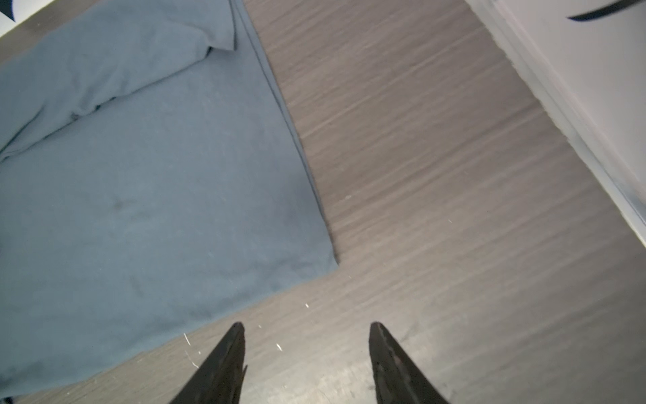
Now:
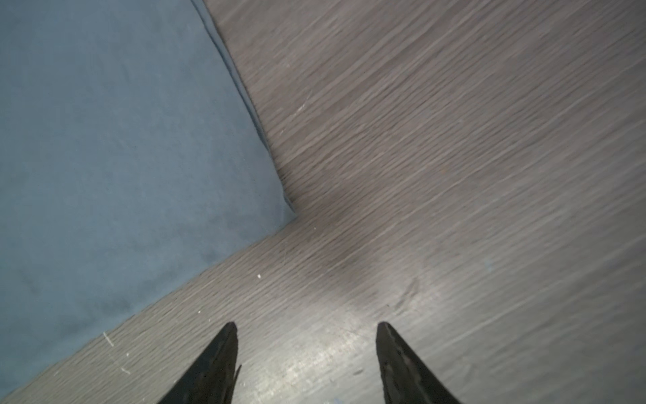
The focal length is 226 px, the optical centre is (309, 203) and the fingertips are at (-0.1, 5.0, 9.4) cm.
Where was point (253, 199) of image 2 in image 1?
[310, 251]
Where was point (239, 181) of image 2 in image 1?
[302, 238]
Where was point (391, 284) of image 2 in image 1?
[399, 323]
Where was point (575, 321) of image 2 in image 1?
[523, 367]
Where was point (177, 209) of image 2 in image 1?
[256, 251]
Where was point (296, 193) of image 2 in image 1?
[339, 251]
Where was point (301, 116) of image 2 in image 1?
[348, 202]
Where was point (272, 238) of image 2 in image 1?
[319, 280]
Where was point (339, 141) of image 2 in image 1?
[371, 222]
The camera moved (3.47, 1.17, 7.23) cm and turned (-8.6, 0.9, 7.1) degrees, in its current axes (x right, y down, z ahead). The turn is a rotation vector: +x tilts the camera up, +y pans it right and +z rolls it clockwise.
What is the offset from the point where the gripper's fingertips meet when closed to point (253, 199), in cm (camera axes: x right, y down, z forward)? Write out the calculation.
In image 1: (310, 251)
Lens distortion: small
Without the rotation = (310, 251) rotated by (8.6, -0.9, -7.1) degrees = (310, 216)
Shift in x = 310 - 253 = 57 px
Pixels from centre = 310 - 309 = 1 px
Depth = (focal length * move right - pixels from centre * move ahead) / shift = (226 * 3.47 - 1 * 7.23) / 57 = (784.22 - 7.23) / 57 = 776.99 / 57 = 13.6 cm
Right of the camera = (x - centre x) * depth / focal length = (253 - 309) * 13.6 / 226 = -3.4 cm
Down from the camera = (y - centre y) * depth / focal length = (199 - 203) * 13.6 / 226 = -0.2 cm
Offset = (right, down, depth) - fingertips = (-3.4, -0.2, 13.6) - (-0.1, 5.0, 9.4) = (-3.3, -5.2, 4.2) cm
Between the fingers? no
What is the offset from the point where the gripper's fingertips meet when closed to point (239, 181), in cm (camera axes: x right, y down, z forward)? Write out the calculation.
In image 1: (302, 238)
Lens distortion: small
Without the rotation = (302, 238) rotated by (8.6, -0.9, -7.1) degrees = (301, 205)
Shift in x = 301 - 239 = 62 px
Pixels from centre = 301 - 309 = -8 px
Depth = (focal length * move right - pixels from centre * move ahead) / shift = (226 * 3.47 - (-8) * 7.23) / 62 = (784.22 - (-57.84)) / 62 = 842.06 / 62 = 13.6 cm
Right of the camera = (x - centre x) * depth / focal length = (239 - 309) * 13.6 / 226 = -4.2 cm
Down from the camera = (y - centre y) * depth / focal length = (181 - 203) * 13.6 / 226 = -1.3 cm
Offset = (right, down, depth) - fingertips = (-4.2, -1.3, 13.6) - (-0.1, 5.0, 9.4) = (-4.1, -6.3, 4.2) cm
Between the fingers? no
